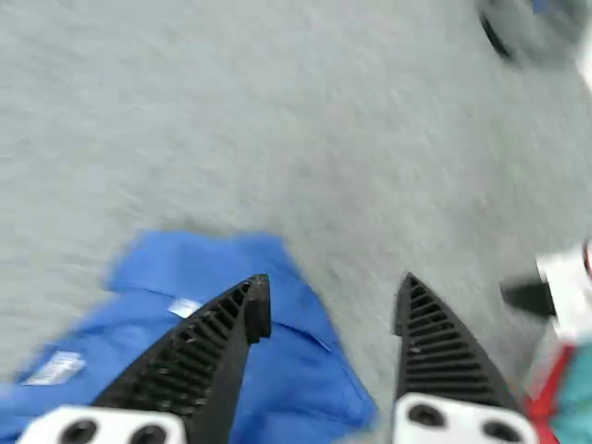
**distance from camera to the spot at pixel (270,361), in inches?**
around 13.0 inches

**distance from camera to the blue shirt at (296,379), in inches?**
around 13.1 inches

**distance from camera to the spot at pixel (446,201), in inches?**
around 16.6 inches

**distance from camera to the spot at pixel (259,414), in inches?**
around 12.5 inches

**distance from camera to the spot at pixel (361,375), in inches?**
around 13.6 inches

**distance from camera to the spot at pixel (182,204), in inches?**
around 14.4 inches

